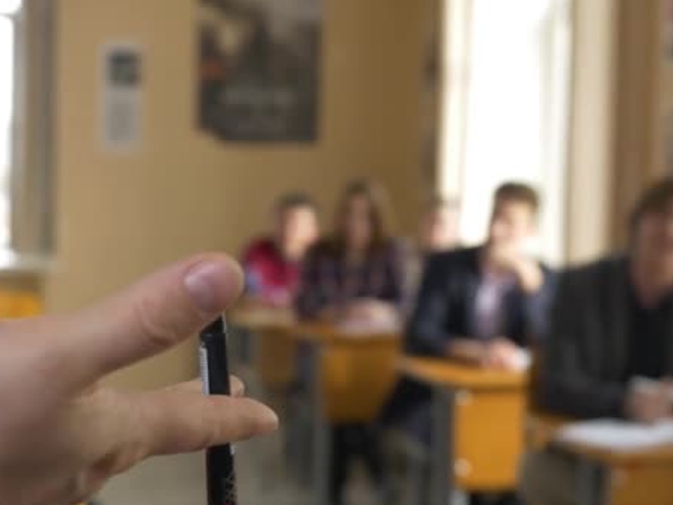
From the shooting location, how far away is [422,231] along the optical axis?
7989 millimetres

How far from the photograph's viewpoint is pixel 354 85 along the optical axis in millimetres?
9898

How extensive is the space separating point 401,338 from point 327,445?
666 millimetres

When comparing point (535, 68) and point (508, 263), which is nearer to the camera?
point (508, 263)

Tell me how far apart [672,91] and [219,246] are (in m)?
4.46

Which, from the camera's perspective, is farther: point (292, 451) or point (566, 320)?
point (292, 451)

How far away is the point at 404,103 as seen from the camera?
9943mm

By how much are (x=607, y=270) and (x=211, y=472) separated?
387 centimetres

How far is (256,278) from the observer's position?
841 centimetres

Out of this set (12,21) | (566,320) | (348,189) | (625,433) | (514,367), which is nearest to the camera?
(625,433)

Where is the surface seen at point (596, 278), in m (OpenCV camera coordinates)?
(0.75, 0.07, 4.23)

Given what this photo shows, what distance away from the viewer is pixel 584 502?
346 centimetres

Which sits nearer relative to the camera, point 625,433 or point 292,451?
point 625,433

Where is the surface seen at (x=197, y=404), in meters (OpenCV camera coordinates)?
(-0.04, 0.05, 0.44)

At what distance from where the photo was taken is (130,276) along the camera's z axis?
9.38 metres

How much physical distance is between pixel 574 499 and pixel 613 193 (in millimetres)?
2284

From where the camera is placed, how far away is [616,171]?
576 cm

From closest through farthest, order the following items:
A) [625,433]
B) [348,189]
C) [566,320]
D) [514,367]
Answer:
1. [625,433]
2. [566,320]
3. [514,367]
4. [348,189]

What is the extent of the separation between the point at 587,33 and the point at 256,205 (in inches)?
152

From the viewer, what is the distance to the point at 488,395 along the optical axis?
4.80m

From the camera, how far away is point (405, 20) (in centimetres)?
994

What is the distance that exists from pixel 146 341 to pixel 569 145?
590cm

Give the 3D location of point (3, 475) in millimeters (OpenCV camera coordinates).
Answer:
(-92, 62, 408)
